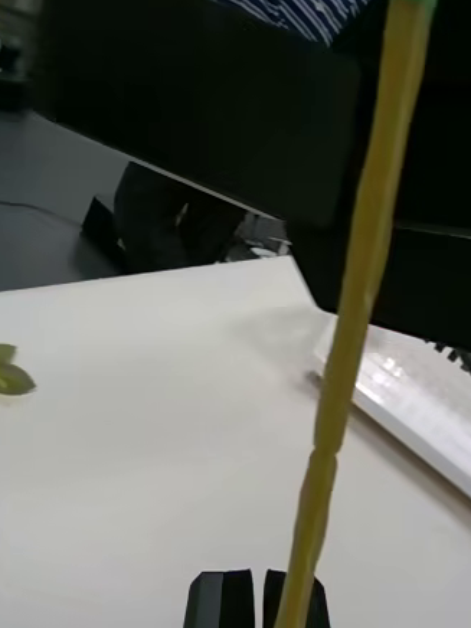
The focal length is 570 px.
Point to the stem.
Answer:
(336, 424)

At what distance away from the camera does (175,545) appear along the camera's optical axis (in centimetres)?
43.0

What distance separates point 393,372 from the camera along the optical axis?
0.883 m

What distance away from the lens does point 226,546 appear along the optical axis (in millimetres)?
450

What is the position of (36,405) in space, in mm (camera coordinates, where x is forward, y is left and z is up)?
(485, 167, -77)

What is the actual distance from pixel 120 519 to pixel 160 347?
247mm

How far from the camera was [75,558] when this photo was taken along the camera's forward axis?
1.263ft

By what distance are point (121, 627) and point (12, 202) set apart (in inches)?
96.02

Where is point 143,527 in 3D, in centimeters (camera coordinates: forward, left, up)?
(42.9, 6.9, -16.1)

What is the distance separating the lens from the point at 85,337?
1.958 ft

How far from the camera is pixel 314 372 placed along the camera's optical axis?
77.0 centimetres

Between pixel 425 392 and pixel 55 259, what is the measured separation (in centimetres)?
176.0

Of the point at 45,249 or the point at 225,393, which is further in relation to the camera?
the point at 45,249

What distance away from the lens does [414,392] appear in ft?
2.817

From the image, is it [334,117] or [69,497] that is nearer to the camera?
[334,117]

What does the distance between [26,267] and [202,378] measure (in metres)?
1.700

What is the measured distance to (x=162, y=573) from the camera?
15.89 inches

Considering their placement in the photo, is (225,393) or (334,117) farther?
(225,393)
